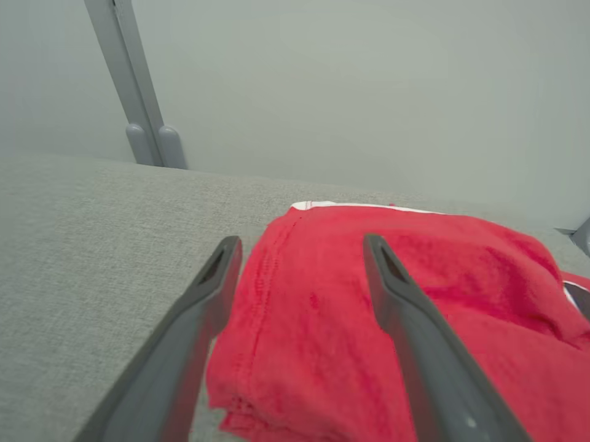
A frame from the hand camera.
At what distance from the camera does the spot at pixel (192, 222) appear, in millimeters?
254 mm

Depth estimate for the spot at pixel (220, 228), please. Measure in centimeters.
25.1 cm

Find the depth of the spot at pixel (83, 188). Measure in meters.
0.281 m

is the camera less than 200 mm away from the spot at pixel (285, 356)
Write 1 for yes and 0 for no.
1

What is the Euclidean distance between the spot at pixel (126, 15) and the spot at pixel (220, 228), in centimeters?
43.8 cm

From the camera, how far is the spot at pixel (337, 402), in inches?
4.8 in

